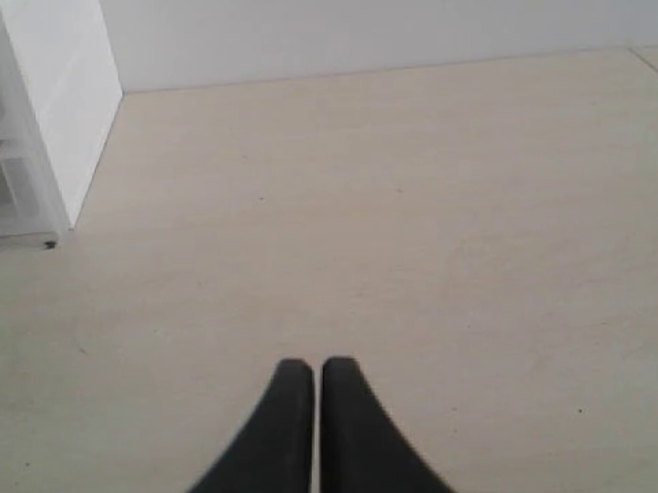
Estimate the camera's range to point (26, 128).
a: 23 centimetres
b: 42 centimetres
b
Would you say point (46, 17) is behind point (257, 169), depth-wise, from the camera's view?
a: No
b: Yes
a
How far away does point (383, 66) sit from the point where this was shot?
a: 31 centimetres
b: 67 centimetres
b
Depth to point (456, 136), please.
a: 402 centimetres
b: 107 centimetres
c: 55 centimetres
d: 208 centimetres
c
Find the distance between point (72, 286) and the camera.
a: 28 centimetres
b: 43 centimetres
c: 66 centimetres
b
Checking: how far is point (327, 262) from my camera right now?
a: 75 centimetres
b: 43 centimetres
b
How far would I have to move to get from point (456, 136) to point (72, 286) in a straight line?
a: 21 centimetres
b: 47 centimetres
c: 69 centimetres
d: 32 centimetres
d
